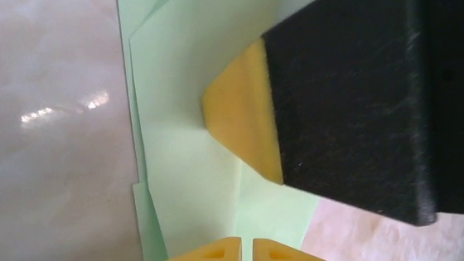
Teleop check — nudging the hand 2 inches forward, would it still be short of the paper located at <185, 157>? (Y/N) N
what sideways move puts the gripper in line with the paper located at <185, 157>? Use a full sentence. Relative to the jaws, the side-to-side position of the paper located at <185, 157> is 0.8 inches to the left.
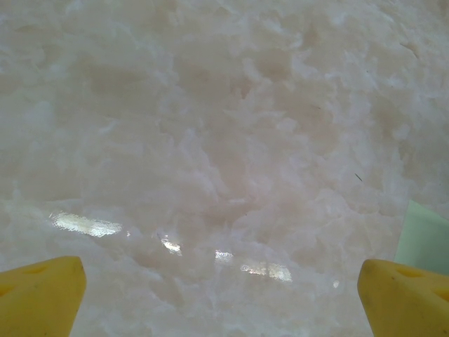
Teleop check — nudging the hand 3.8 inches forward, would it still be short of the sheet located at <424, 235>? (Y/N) Y
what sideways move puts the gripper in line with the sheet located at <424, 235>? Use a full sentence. Relative to the jaws, the side-to-side position of the sheet located at <424, 235> is 8.0 inches to the right.
